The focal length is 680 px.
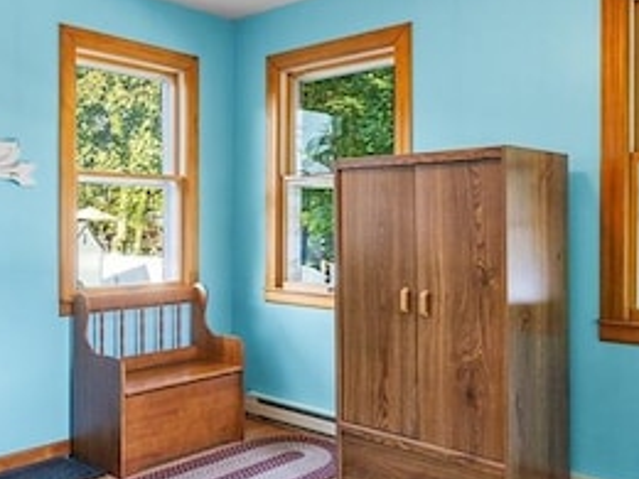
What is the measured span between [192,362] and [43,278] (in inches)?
40.9

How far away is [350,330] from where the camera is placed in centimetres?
317

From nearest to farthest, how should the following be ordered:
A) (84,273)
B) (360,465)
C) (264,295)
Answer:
(360,465)
(84,273)
(264,295)

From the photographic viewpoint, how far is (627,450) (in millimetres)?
3112

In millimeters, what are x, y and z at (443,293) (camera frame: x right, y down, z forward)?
(470, 214, 2860)

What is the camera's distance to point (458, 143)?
3566mm

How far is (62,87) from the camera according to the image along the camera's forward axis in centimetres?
342

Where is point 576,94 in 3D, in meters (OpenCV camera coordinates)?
(1.09, -0.64, 3.21)

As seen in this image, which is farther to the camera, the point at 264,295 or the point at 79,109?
the point at 264,295

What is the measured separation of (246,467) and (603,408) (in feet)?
5.38

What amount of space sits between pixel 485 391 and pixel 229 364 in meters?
1.57

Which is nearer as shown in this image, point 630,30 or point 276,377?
point 630,30

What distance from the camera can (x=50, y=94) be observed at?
337cm

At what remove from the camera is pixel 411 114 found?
3730 mm

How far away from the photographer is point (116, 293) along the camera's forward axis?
3.68 meters

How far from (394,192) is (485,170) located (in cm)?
42

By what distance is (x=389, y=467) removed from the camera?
3.03 meters

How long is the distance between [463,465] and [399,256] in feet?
2.82

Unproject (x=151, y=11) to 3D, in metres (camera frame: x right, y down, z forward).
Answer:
(-1.01, -1.36, 3.90)

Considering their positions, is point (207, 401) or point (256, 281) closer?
point (207, 401)

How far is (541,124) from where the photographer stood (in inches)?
130

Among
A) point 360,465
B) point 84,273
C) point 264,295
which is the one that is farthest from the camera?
point 264,295

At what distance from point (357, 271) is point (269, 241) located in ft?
4.19
